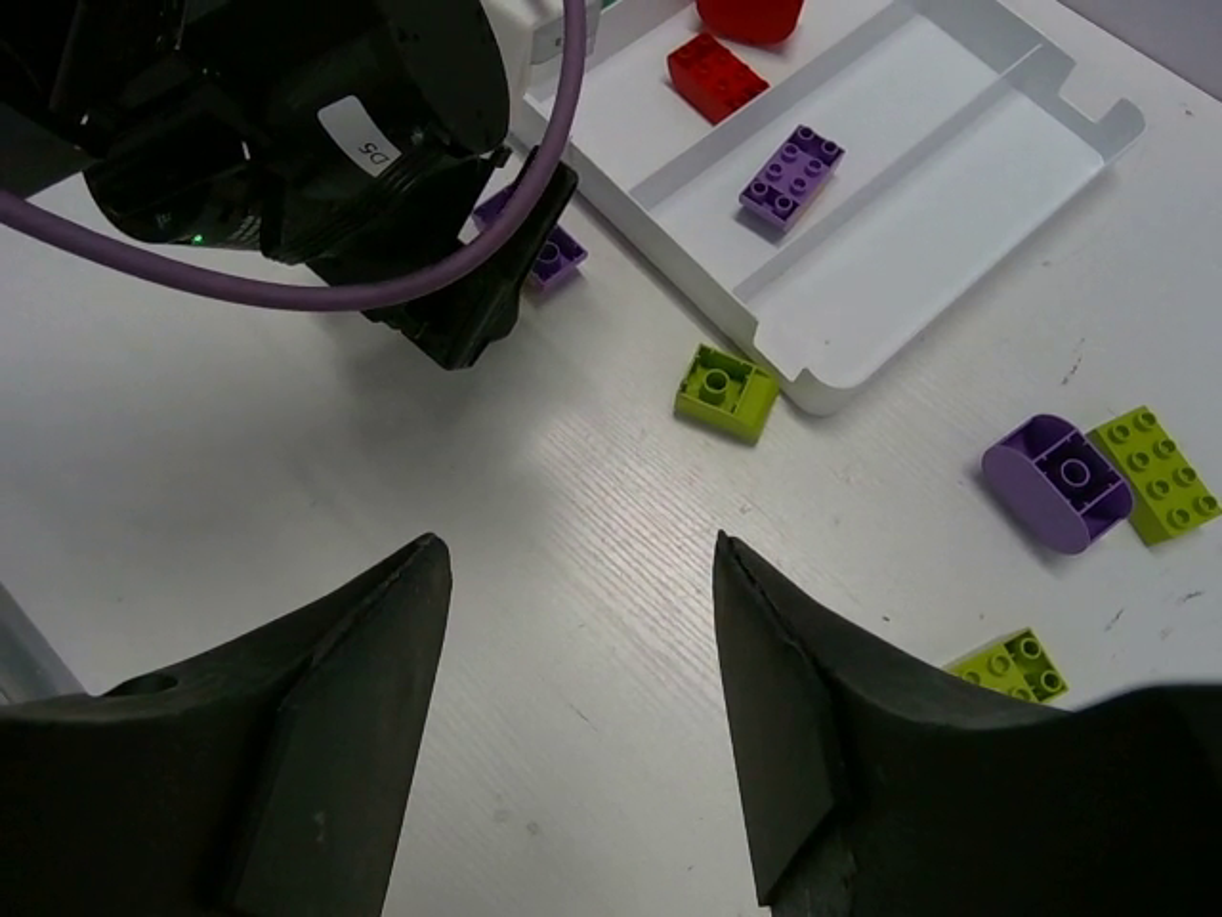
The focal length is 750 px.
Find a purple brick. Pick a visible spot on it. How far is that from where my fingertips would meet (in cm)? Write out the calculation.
Where the fingertips would meet: pixel (579, 553), depth ≈ 14.9 cm
Purple brick: pixel (778, 195), depth ≈ 41.9 cm
Ahead = object depth - fingertip depth = 41.9 - 14.9 = 27.0 cm
Right of the fingertips ≈ 10.0 cm
Down from the fingertips ≈ -17.0 cm
Distance = sqrt(ahead^2 + right^2 + down^2) = sqrt(27.0^2 + 10.0^2 + (-17.0)^2) = 33.4 cm
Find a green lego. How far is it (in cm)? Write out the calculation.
Pixel: (1177, 505)
Edges: (1128, 415), (1184, 532)
Apparent size = sqrt((1184 - 1128)^2 + (532 - 415)^2) = 130 px
Physical size ≈ 6.3 cm
Distance from the camera = focal length * physical size / apparent size = 750 * 6.3 / 130 = 36.3 cm
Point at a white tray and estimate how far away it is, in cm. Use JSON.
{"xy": [961, 134], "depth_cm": 45.3}
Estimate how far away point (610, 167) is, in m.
0.44
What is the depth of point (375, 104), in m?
0.19
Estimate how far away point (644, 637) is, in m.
0.36
